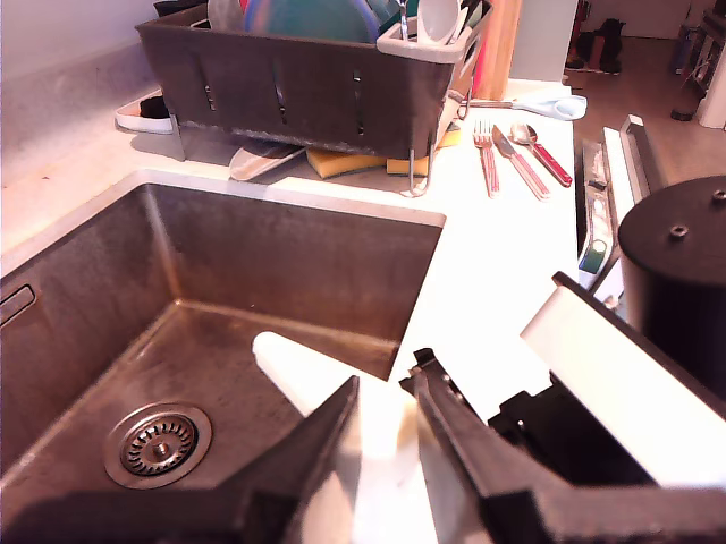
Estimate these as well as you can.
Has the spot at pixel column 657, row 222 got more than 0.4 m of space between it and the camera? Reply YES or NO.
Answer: NO.
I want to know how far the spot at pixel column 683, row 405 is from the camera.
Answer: 0.134 m.
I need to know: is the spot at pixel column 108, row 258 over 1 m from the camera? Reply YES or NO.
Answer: NO.
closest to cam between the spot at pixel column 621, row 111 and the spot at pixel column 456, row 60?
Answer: The spot at pixel column 456, row 60.
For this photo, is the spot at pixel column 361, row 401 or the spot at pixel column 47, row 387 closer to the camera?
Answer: The spot at pixel column 361, row 401.
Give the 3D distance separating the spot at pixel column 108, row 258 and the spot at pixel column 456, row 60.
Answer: 0.462 m.
